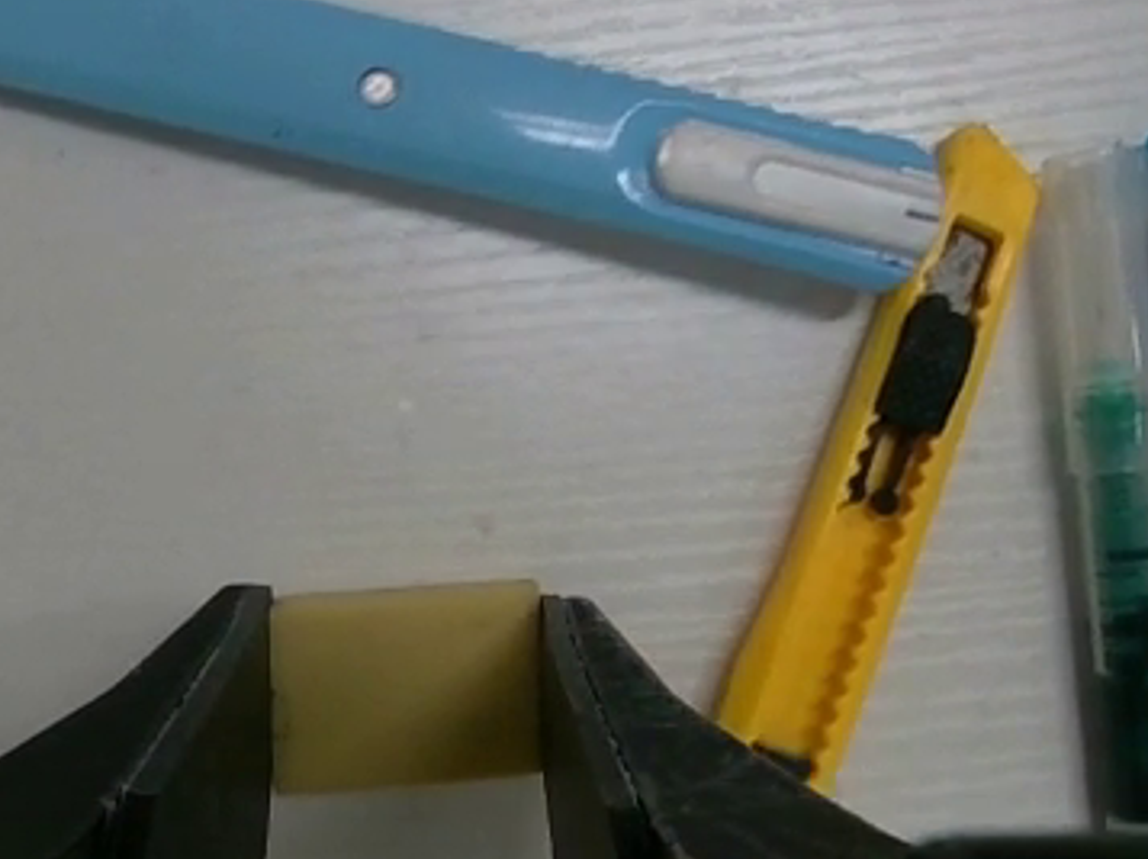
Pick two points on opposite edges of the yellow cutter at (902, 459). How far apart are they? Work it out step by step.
Physical size ≈ 1.5 cm
Edge pixels: (834, 432), (945, 476)
Apparent size = √((945 - 834)² + (476 - 432)²) = 119 px
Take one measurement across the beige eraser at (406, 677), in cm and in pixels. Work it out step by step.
Physical size ≈ 2.2 cm
Edge pixels: (401, 591), (414, 784)
Apparent size = √((414 - 401)² + (784 - 591)²) = 193 px
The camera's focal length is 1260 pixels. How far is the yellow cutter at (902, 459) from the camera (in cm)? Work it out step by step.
Depth = focal length · physical size / apparent size = 1260 · 1.5 / 119 = 15.9 cm
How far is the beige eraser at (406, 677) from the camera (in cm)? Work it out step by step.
Depth = focal length · physical size / apparent size = 1260 · 2.2 / 193 = 14.4 cm
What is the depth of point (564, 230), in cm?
15.7
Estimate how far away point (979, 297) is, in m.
0.156
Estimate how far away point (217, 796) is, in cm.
10.8
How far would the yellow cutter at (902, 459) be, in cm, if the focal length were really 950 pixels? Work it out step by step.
Depth = focal length · physical size / apparent size = 950 · 1.5 / 119 = 12.0 cm
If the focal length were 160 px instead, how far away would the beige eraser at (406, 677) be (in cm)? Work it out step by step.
Depth = focal length · physical size / apparent size = 160 · 2.2 / 193 = 1.8 cm
